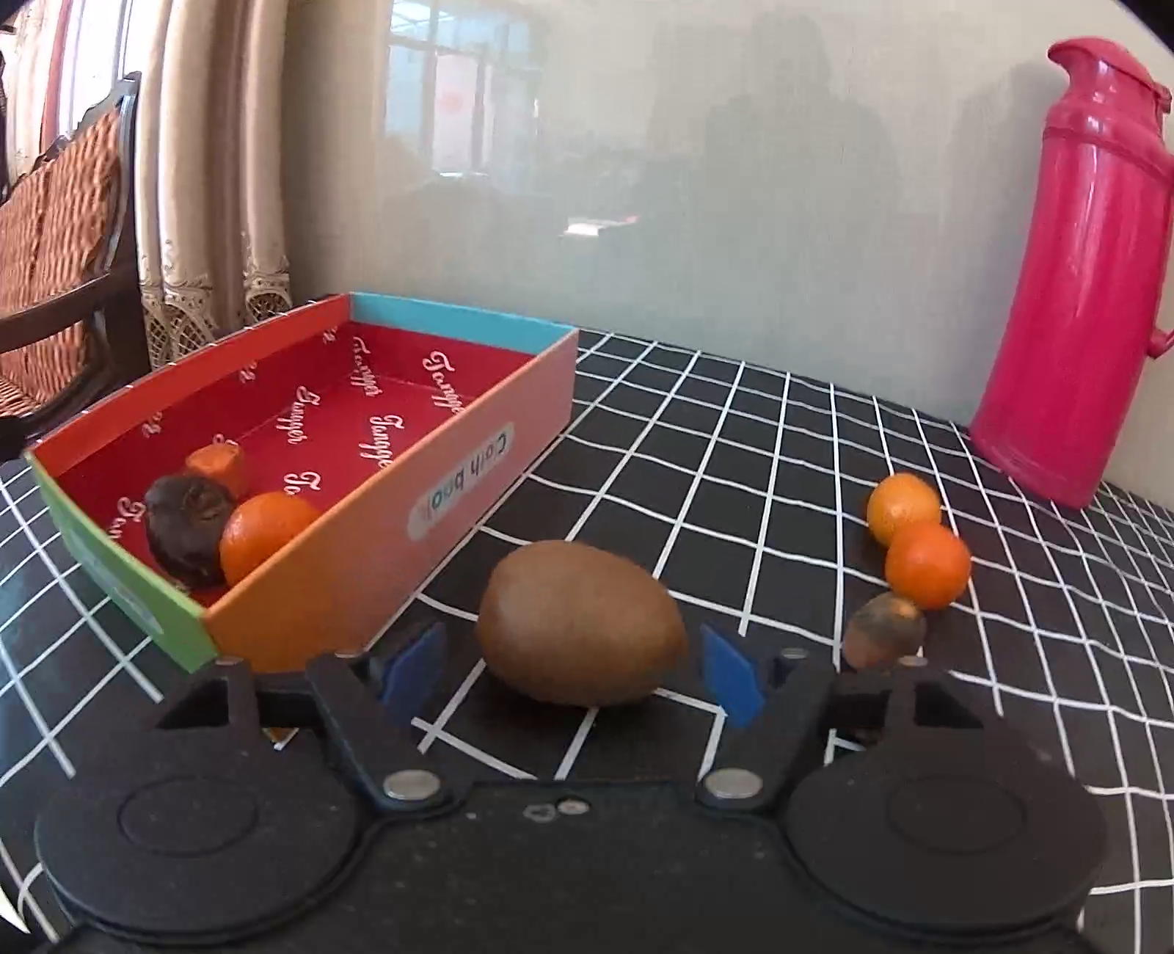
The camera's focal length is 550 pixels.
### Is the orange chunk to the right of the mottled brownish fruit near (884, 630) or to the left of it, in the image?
left

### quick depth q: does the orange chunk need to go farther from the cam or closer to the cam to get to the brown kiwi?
closer

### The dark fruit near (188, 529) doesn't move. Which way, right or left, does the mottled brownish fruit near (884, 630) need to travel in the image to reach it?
left

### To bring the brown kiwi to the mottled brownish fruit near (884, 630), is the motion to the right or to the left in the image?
right

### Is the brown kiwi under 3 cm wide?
no

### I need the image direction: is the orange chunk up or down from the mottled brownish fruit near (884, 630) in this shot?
up

